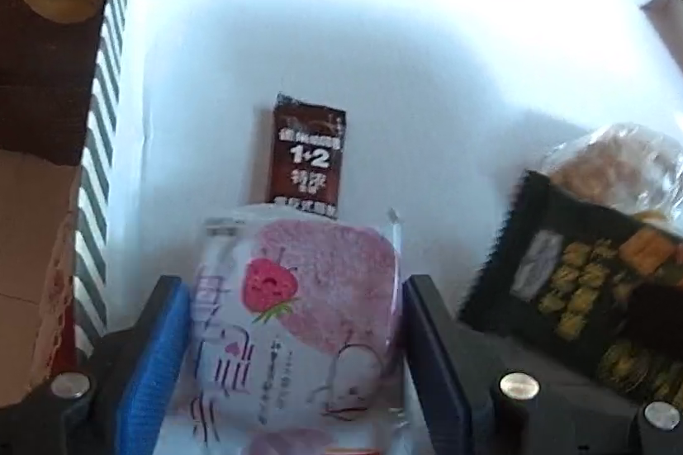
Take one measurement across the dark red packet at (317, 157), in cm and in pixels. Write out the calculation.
True size: about 2.3 cm
Edge pixels: (273, 153), (342, 160)
Apparent size = sqrt((342 - 273)^2 + (160 - 153)^2) = 69 px
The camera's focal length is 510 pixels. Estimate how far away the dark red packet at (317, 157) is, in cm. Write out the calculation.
Distance from the camera = focal length * true size / apparent size = 510 * 2.3 / 69 = 17.0 cm
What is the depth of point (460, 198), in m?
0.172
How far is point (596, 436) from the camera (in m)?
0.063
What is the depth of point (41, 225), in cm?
58.5
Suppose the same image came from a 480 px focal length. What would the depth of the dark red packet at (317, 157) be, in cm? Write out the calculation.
Distance from the camera = focal length * true size / apparent size = 480 * 2.3 / 69 = 16.0 cm
